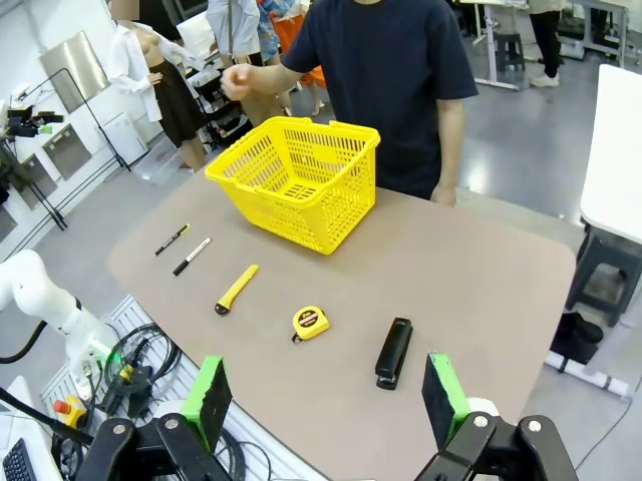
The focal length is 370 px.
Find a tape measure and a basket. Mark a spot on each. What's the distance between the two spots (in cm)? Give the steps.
Tape measure: pixel (311, 321), depth ≈ 66.7 cm
Basket: pixel (297, 175), depth ≈ 99.3 cm
Offset in the image plane ≈ 34.1 cm
Depth offset = 99.3 − 66.7 = 32.6 cm
Straight-line distance = √(offset in the image plane² + depth offset²) = √(34.1² + 32.6²) = 47.2 cm
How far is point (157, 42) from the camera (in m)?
1.977
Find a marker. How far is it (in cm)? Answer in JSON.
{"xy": [184, 265], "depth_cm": 90.1}
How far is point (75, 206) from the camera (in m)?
3.509
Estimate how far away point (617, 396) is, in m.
1.052
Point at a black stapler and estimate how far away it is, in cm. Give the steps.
Position in the image: (395, 346)
Opposite edges: (382, 388), (403, 319)
Span in pixels = √((403 − 382)² + (388 − 319)²) = 72 px
Physical span ≈ 12.0 cm
Depth = focal length × physical span ÷ span in pixels = 370 × 12.0 ÷ 72 = 61.7 cm
